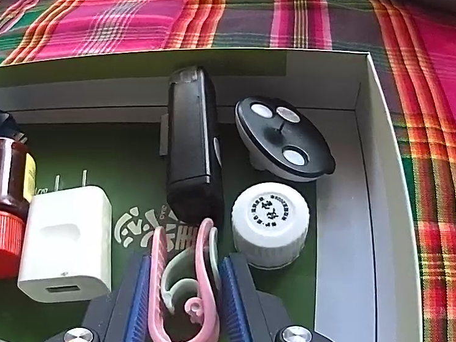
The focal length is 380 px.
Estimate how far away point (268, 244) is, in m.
0.12
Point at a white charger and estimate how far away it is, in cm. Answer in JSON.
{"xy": [66, 242], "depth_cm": 12.9}
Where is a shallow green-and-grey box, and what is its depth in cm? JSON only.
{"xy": [385, 150], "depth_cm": 12.5}
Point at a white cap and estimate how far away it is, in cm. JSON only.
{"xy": [270, 225], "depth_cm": 12.3}
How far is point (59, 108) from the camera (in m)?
0.21
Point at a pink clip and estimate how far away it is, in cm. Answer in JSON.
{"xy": [192, 307], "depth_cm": 11.4}
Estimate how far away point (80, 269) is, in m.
0.12
